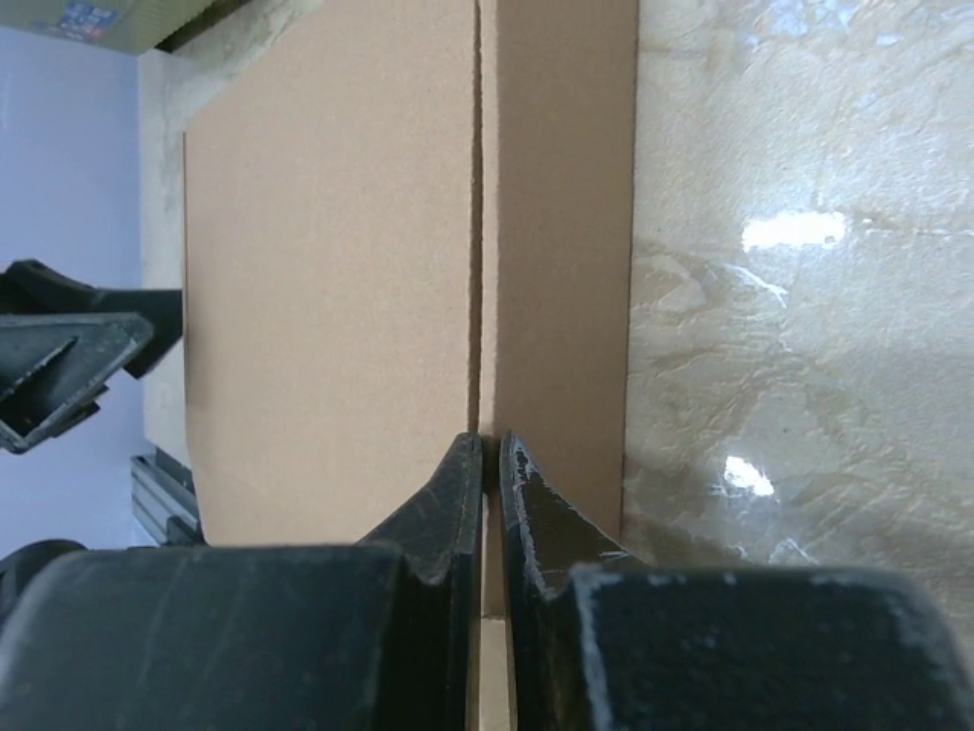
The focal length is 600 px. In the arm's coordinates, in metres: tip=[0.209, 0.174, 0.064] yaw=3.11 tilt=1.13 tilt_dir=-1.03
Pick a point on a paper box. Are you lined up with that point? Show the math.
Paper box: at (411, 181)
Spot straight below the gripper: (574, 437)
Offset right in the image ≈ -0.025 m
Offset up in the image ≈ 0.070 m
Image right, in the arm's axes = (cos(yaw), sin(yaw)) = (cos(3.11), sin(3.11)) = (-1.000, 0.032)
Image up, in the arm's axes = (-sin(yaw), cos(yaw)) = (-0.032, -1.000)
Move = offset right × image right + offset up × image up = -0.025 × (-1.000, 0.032) + 0.070 × (-0.032, -1.000) = (0.023, -0.071) m
New position = tip + move = (0.209, 0.174) + (0.023, -0.071) = (0.232, 0.103) m
Length of the move = √(0.023² + (-0.071)²) = 0.075 m
Lined up (within 0.02 m)? 0.075 ≥ 0.02, so no
